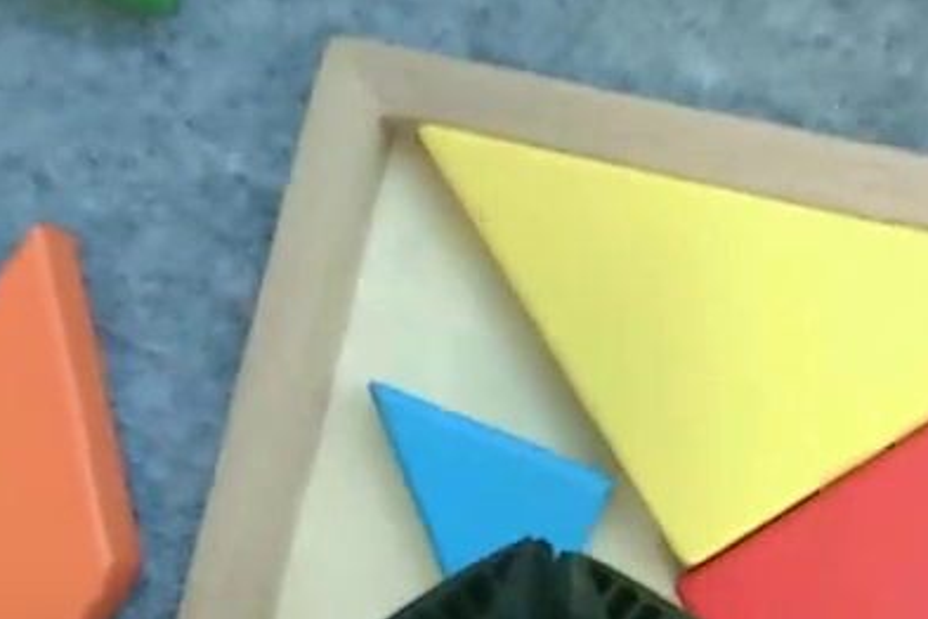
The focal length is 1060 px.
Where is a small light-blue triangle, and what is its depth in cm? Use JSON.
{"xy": [487, 483], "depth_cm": 14.0}
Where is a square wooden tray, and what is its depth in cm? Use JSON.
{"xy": [733, 138], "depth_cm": 14.1}
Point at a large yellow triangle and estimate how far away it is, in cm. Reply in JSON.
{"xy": [759, 341], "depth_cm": 13.8}
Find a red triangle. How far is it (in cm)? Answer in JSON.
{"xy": [926, 589], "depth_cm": 13.4}
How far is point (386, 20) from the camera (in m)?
0.153
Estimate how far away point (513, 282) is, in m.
0.140
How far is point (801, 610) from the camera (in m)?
0.134
